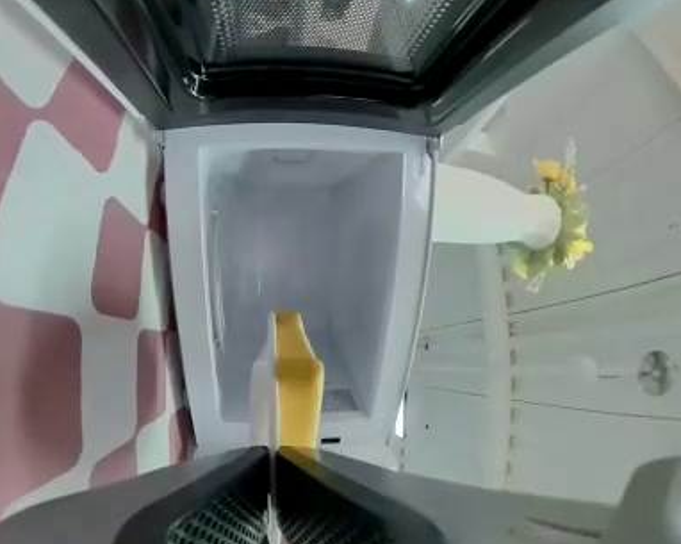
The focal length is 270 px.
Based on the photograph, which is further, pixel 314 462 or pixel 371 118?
pixel 371 118

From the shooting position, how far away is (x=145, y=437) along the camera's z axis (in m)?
0.16

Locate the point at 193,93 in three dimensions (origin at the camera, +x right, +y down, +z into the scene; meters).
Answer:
(-0.090, -0.124, 0.149)

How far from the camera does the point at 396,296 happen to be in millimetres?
263

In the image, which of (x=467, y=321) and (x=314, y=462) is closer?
(x=314, y=462)

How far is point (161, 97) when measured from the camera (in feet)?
0.47

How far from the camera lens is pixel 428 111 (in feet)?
0.62

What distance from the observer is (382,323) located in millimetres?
269

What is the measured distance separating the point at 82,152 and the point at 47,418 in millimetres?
147

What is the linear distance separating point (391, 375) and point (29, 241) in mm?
310

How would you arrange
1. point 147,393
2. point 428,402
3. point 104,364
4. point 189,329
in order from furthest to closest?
point 428,402
point 189,329
point 147,393
point 104,364

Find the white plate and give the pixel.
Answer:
(262, 396)

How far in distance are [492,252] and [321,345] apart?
2.51 m

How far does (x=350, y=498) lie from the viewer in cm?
5.6

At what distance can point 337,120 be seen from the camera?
0.20 meters

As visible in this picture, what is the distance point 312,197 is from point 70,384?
0.44 metres

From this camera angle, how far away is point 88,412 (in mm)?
97

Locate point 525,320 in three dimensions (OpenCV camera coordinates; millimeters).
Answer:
(1545, 345, 2102)
